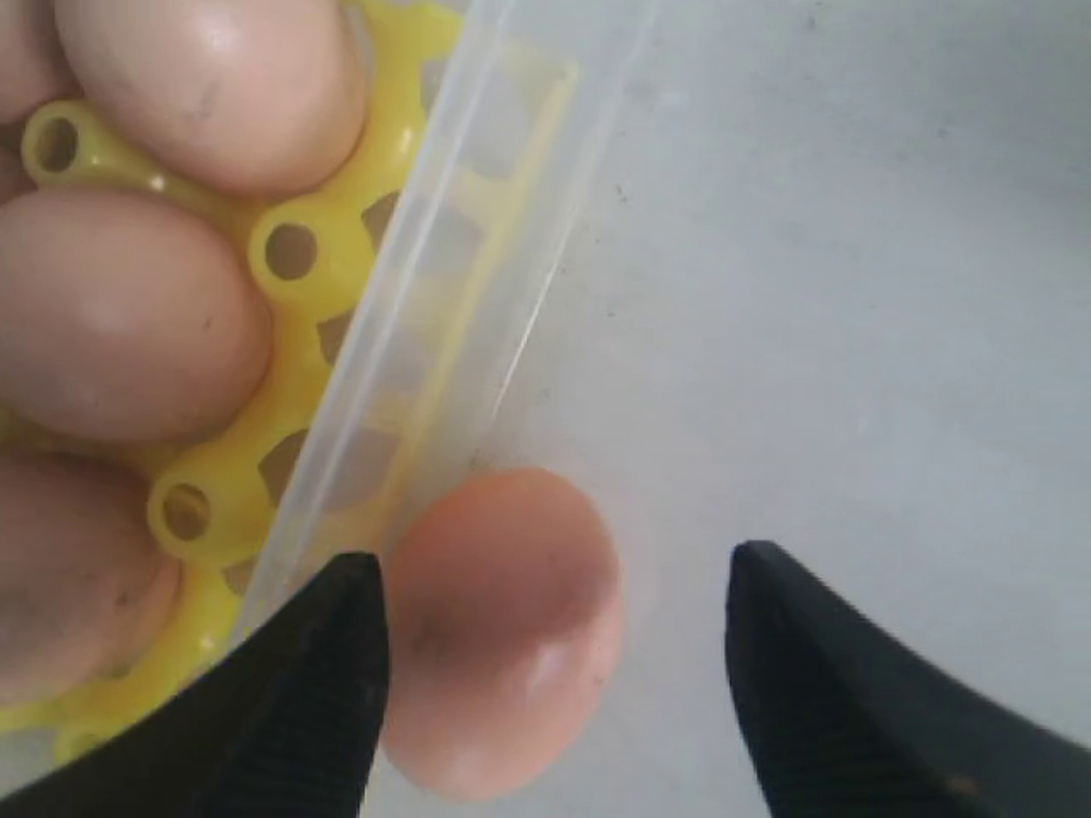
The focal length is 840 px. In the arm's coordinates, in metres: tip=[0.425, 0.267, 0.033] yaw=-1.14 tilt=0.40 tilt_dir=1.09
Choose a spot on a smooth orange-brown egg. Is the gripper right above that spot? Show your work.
Smooth orange-brown egg: at (36, 75)
Where the gripper would land: (578, 577)
Gap right in the picture: about -0.089 m
Gap up in the picture: about 0.079 m
Picture right, in the arm's axes = (cos(yaw), sin(yaw)) = (cos(-1.14), sin(-1.14)) = (0.418, -0.909)
Picture up, in the arm's axes = (-sin(yaw), cos(yaw)) = (0.909, 0.418)
Move = gap right * picture right + gap up * picture up = -0.089 * (0.418, -0.909) + 0.079 * (0.909, 0.418) = (0.035, 0.114) m
Target = tip + move = (0.425, 0.267) + (0.035, 0.114) = (0.460, 0.381) m
Distance to move = sqrt(0.035^2 + 0.114^2) = 0.119 m
Lined up (within 0.02 m)? 0.119 >= 0.02, so no
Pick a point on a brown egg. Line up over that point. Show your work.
Brown egg: at (89, 588)
Where the gripper would land: (578, 577)
Gap right in the picture: about -0.079 m
Gap up in the picture: about -0.003 m
Picture right, in the arm's axes = (cos(yaw), sin(yaw)) = (cos(-1.14), sin(-1.14)) = (0.418, -0.909)
Picture up, in the arm's axes = (-sin(yaw), cos(yaw)) = (0.909, 0.418)
Move = gap right * picture right + gap up * picture up = -0.079 * (0.418, -0.909) + (-0.003) * (0.909, 0.418) = (-0.036, 0.071) m
Target = tip + move = (0.425, 0.267) + (-0.036, 0.071) = (0.389, 0.338) m
Distance to move = sqrt((-0.036)^2 + 0.071^2) = 0.080 m
Lined up to begin with (within 0.02 m)? 0.080 >= 0.02, so no
